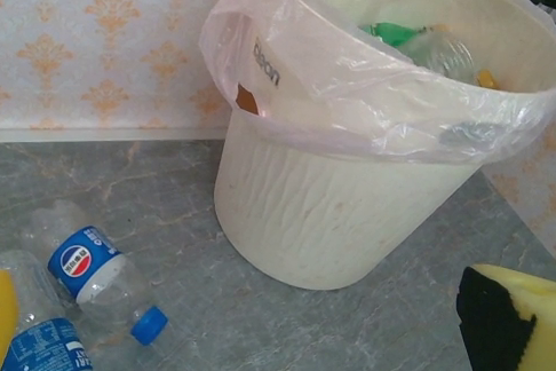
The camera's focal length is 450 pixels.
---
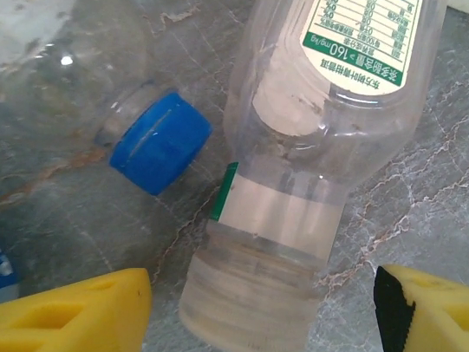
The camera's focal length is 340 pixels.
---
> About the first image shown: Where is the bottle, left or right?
left
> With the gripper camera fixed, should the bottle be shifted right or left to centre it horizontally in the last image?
right
